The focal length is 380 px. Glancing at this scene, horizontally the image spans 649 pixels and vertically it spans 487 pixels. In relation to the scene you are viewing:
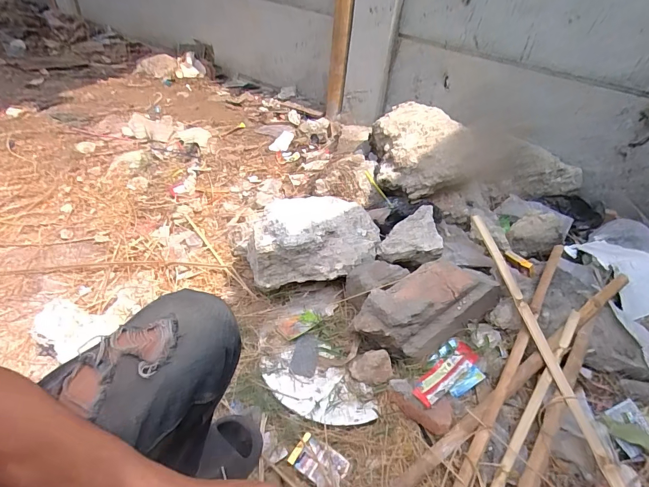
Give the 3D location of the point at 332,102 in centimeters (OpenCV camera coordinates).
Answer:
(3.9, -65.3, 176.7)

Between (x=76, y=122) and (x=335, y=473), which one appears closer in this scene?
(x=335, y=473)

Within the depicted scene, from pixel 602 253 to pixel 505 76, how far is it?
0.67 metres

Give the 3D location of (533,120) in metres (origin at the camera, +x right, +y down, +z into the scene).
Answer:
(0.727, -0.426, 1.322)

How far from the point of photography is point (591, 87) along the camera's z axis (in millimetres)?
1177

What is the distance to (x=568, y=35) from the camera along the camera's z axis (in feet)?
3.75

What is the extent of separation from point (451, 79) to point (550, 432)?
3.931 ft

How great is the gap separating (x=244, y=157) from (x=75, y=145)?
61.5 centimetres

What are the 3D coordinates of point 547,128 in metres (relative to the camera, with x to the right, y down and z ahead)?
(0.763, -0.394, 1.305)

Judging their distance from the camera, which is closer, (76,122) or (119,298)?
(119,298)

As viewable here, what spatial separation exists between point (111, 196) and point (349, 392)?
999 millimetres

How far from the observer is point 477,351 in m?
0.89

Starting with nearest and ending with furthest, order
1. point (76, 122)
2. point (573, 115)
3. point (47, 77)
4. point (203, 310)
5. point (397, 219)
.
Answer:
point (203, 310)
point (397, 219)
point (573, 115)
point (76, 122)
point (47, 77)

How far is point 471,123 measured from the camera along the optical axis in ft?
4.75

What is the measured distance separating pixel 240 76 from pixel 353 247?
4.606ft

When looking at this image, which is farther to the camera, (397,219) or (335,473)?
(397,219)

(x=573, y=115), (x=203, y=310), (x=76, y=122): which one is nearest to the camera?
(x=203, y=310)

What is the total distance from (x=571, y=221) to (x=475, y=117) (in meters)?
0.51

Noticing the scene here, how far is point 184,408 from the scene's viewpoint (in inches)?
15.78

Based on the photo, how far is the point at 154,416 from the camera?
0.38 metres

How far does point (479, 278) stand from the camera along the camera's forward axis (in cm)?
93.2

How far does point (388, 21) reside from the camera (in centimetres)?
138.4

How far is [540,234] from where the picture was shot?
3.666 ft
